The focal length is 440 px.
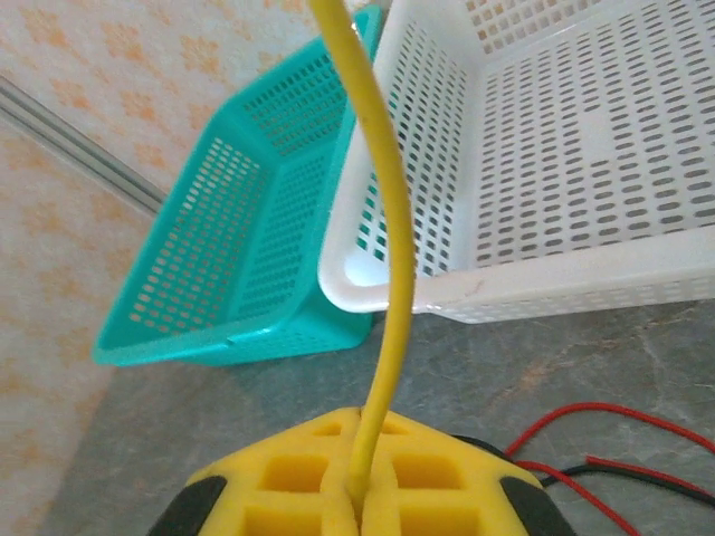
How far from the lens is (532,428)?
233mm

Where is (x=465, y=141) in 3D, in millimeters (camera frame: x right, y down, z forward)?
(88, -105, 372)

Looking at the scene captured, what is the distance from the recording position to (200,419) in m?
0.41

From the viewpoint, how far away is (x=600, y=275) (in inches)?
5.82

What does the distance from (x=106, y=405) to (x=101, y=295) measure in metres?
0.19

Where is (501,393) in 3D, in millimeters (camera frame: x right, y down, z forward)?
(81, 76, 255)

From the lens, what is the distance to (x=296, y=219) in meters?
0.49

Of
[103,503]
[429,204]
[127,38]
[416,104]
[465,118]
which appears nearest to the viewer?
[429,204]

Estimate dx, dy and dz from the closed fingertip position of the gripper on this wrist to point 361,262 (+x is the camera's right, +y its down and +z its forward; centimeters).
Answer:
(-0.1, -3.6, 15.6)

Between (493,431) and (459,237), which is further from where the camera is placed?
(459,237)

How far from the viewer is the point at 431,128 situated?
1.146 feet

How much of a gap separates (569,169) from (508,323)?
0.389 ft

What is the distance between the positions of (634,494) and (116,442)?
0.49m

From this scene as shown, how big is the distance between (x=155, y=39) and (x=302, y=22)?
0.18 metres

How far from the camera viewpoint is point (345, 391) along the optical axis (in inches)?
12.77

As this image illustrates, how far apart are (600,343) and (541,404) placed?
4.7 centimetres

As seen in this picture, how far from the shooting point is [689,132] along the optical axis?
0.26 metres

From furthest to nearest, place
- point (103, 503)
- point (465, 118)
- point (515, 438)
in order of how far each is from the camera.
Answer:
point (103, 503), point (465, 118), point (515, 438)

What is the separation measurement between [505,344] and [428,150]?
0.15 m

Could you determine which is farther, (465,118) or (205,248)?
(205,248)

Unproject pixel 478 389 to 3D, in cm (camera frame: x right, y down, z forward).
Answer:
(7.1, 7.6, 26.5)

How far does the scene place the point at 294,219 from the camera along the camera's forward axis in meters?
0.50

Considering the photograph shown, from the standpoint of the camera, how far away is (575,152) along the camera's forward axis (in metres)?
0.31

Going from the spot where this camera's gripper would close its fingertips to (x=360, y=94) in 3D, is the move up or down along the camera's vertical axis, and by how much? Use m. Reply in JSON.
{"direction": "up", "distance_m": 0.053}

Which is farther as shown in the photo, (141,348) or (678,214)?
(141,348)

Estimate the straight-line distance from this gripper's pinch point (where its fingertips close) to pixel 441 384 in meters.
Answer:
0.20

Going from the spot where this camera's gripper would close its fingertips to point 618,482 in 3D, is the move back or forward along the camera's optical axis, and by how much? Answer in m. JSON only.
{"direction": "forward", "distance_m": 0.107}
